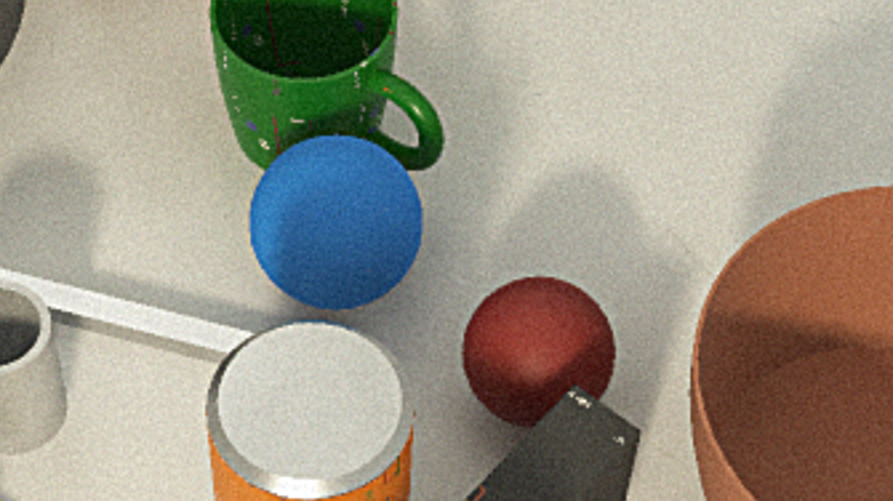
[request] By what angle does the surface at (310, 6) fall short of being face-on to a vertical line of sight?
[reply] 85 degrees
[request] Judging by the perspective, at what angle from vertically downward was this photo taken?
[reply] 35 degrees
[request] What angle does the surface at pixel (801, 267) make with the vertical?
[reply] 11 degrees
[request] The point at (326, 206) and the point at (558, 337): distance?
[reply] 9.8 centimetres
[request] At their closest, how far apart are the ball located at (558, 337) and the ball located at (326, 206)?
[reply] 3.2 centimetres
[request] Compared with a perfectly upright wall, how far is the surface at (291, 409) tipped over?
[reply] 90 degrees
